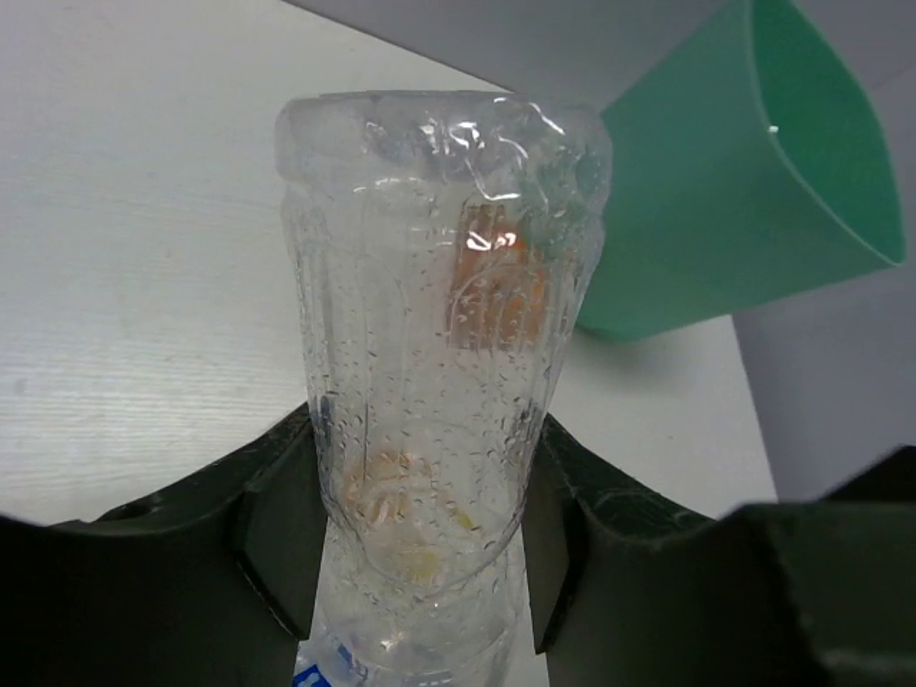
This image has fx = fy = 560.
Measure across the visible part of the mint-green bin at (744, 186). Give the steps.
Real size ≈ 21.6 cm
Edge pixels: (679, 47), (752, 304)
Apparent size = sqrt((752 - 679)^2 + (304 - 47)^2) = 267 px
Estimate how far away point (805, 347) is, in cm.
74.5
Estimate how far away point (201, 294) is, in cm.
38.4
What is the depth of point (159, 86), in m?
0.41
